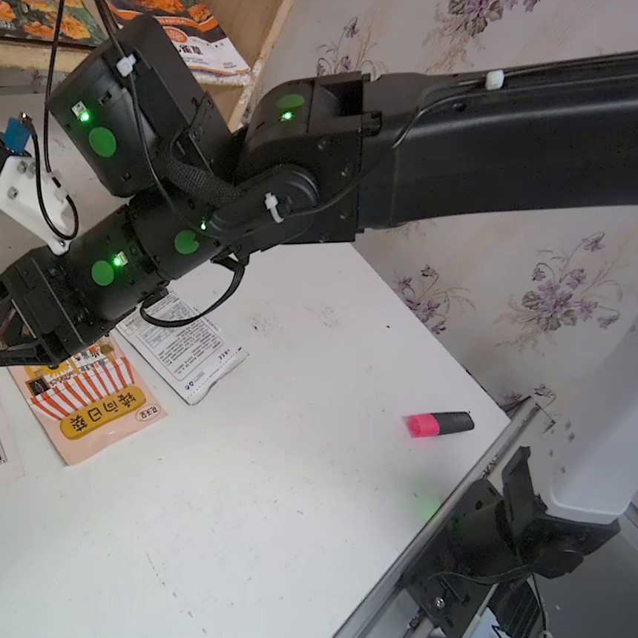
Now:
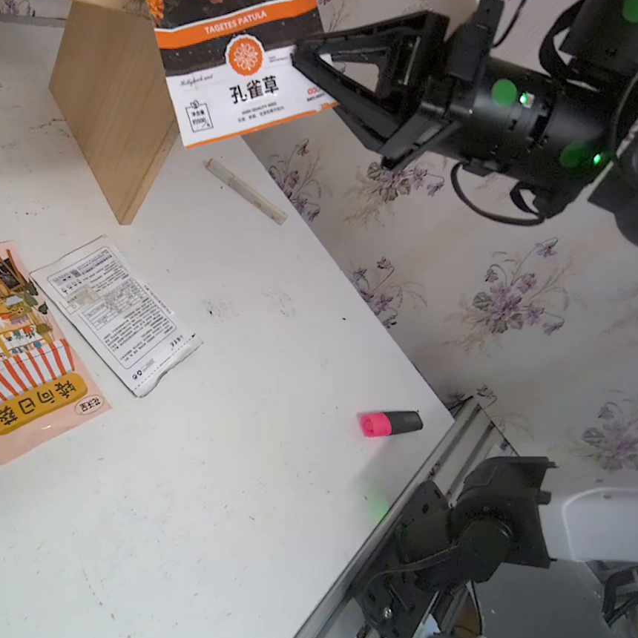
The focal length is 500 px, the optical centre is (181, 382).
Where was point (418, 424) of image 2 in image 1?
[468, 424]
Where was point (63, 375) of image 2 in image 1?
[124, 388]
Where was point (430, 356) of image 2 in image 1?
[482, 359]
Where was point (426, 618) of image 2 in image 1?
[483, 610]
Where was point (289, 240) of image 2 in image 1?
[330, 257]
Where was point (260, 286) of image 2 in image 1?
[302, 301]
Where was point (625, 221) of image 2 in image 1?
moved
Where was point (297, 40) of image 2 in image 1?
moved
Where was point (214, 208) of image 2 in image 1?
hidden
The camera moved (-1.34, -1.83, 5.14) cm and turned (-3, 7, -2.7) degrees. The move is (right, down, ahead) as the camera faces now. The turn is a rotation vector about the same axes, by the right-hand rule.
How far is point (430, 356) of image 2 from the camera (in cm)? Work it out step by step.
Same point in image 1: (482, 359)
Lens distortion: small
With the camera's turn undone = (482, 359) rotated by (3, -7, 2.7) degrees = (406, 347)
Disparity in x = 406 − 430 = -24 px
Pixels from centre = 406 − 181 = 225 px
Depth = (focal length × move right − pixels from centre × move ahead) ÷ disparity = (500 × (-1.34) − 225 × 5.14) ÷ (-24) = (-670 − 1156.5) ÷ (-24) = -1826.5 ÷ (-24) = 76.1 cm
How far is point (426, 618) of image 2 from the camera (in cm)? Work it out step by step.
Same point in image 1: (483, 610)
Lens distortion: small, but non-square pixels can throw off triangulation
Estimated depth ≈ 49.1 cm
